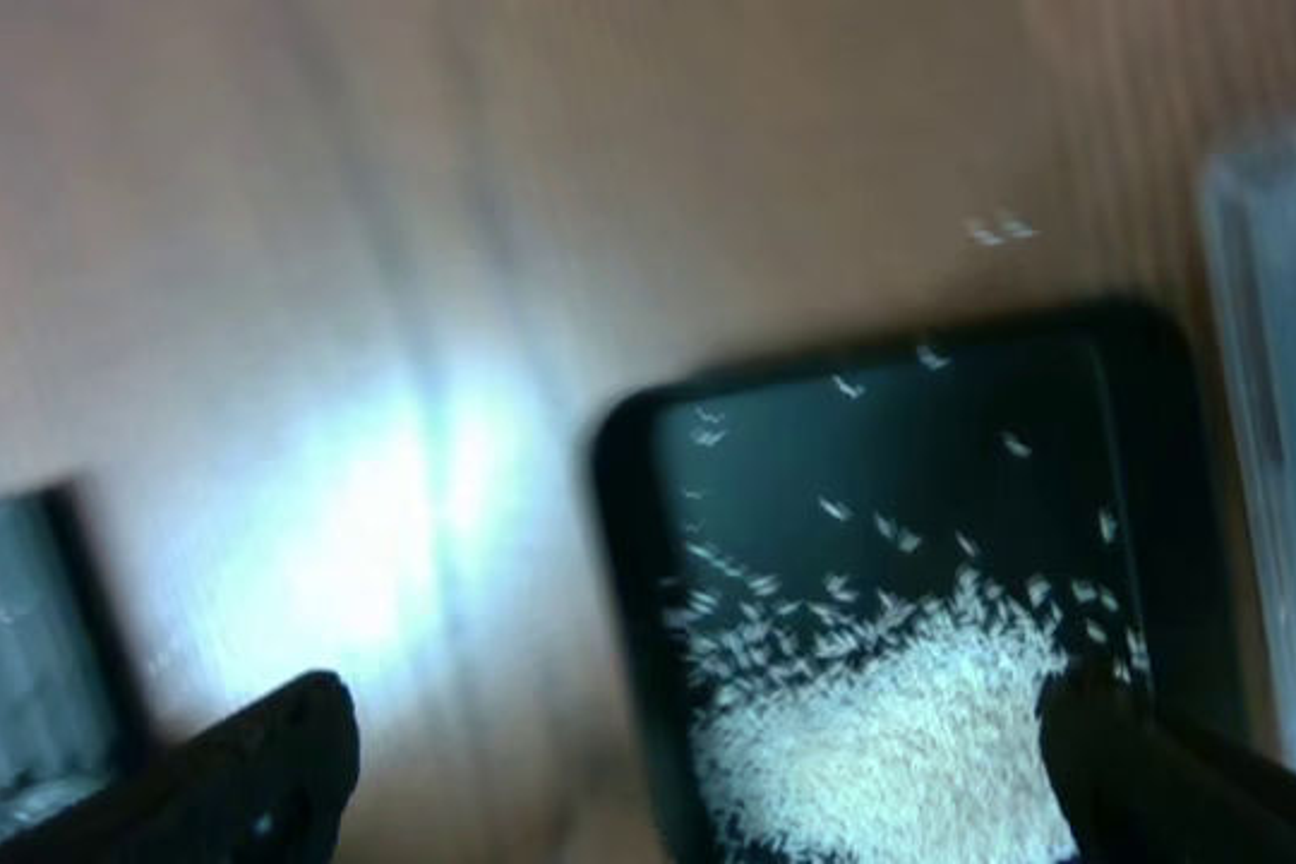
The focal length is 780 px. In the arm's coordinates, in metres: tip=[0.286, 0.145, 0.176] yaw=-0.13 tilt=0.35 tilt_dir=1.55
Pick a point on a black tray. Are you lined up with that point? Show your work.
Black tray: at (865, 428)
Going straight down, the gripper lands at: (709, 474)
Error right in the picture ≈ 0.054 m
Error up in the picture ≈ 0.018 m
Picture right, in the arm's axes = (cos(yaw), sin(yaw)) = (cos(-0.13), sin(-0.13)) = (0.992, -0.130)
Picture up, in the arm's axes = (-sin(yaw), cos(yaw)) = (0.130, 0.992)
Move = error right * picture right + error up * picture up = 0.054 * (0.992, -0.130) + 0.018 * (0.130, 0.992) = (0.056, 0.011) m
New position = tip + move = (0.286, 0.145) + (0.056, 0.011) = (0.342, 0.156) m
Length of the move = sqrt(0.056^2 + 0.011^2) = 0.057 m
Lined up (within 0.02 m)? 0.057 >= 0.02, so no
